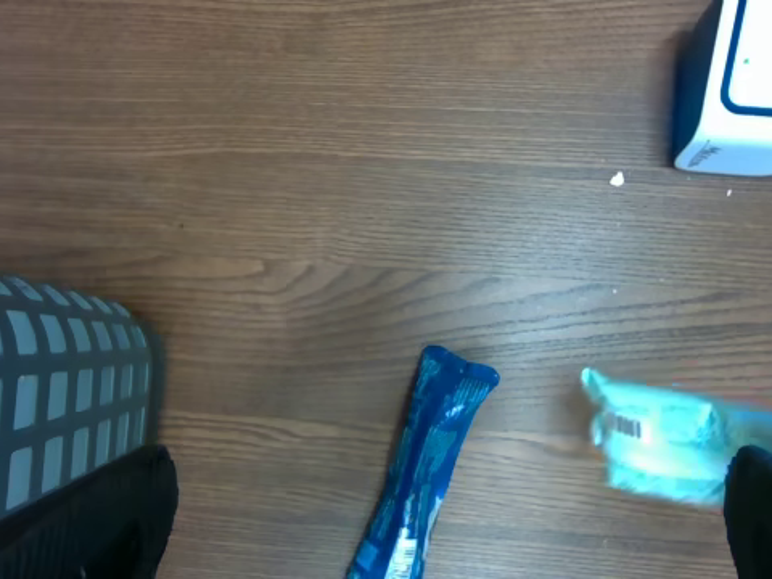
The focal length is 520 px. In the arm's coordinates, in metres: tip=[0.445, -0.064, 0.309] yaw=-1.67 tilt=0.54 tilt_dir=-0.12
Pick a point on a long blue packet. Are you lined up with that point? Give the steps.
Long blue packet: pixel (457, 383)
Where the gripper would land: (436, 372)
Offset right in the image: about 0.015 m
Offset up in the image: about -0.008 m
Image right, in the arm's axes = (cos(yaw), sin(yaw)) = (cos(-1.67), sin(-1.67)) = (-0.099, -0.995)
Image up, in the arm's axes = (-sin(yaw), cos(yaw)) = (0.995, -0.099)
Move = offset right * image right + offset up * image up = 0.015 * (-0.099, -0.995) + (-0.008) * (0.995, -0.099) = (-0.009, -0.014) m
Goal = tip + move = (0.445, -0.064) + (-0.009, -0.014) = (0.436, -0.078) m
Distance to move = sqrt((-0.009)^2 + (-0.014)^2) = 0.017 m
Lined up (within 0.02 m)? 0.017 < 0.02, so yes
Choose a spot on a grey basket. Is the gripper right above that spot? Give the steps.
Grey basket: pixel (42, 354)
Where the gripper would land: (436, 372)
Offset right in the image: about -0.196 m
Offset up in the image: about 0.014 m
Image right, in the arm's axes = (cos(yaw), sin(yaw)) = (cos(-1.67), sin(-1.67)) = (-0.099, -0.995)
Image up, in the arm's axes = (-sin(yaw), cos(yaw)) = (0.995, -0.099)
Move = offset right * image right + offset up * image up = -0.196 * (-0.099, -0.995) + 0.014 * (0.995, -0.099) = (0.033, 0.194) m
Goal = tip + move = (0.445, -0.064) + (0.033, 0.194) = (0.478, 0.130) m
Distance to move = sqrt(0.033^2 + 0.194^2) = 0.197 m
Lined up (within 0.02 m)? 0.197 >= 0.02, so no
